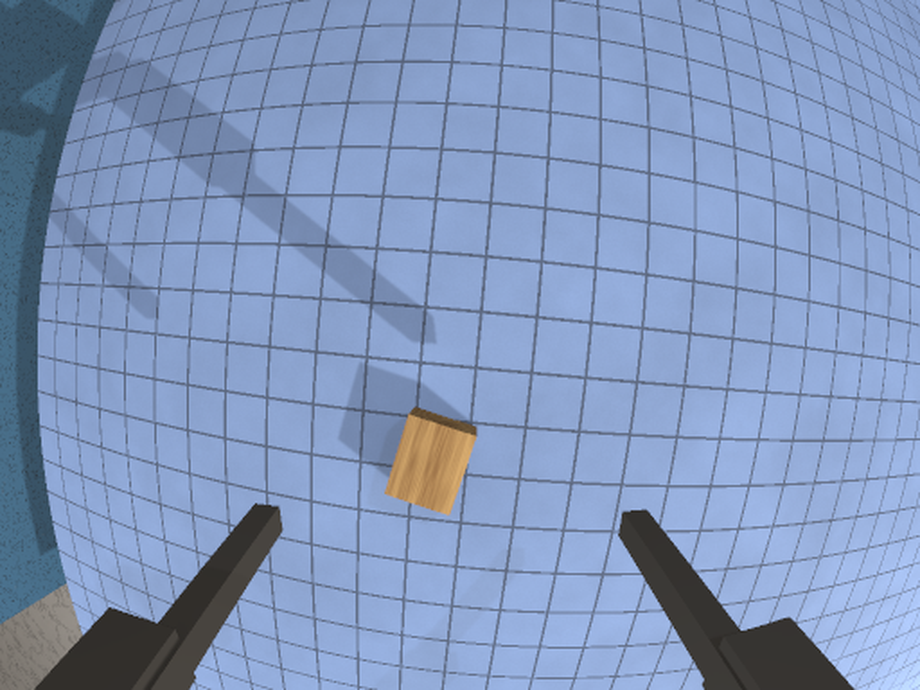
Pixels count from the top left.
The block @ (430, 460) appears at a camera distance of 17.1 centimeters.
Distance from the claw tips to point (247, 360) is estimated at 12.2 centimeters.
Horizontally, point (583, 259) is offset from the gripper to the right.
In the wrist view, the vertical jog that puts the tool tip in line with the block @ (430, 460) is 0.5 centimeters up.
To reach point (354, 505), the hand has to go left.
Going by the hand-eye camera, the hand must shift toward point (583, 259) up.
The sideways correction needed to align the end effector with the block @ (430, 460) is 0.8 centimeters to the left.
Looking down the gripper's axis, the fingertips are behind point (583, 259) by 6.3 centimeters.
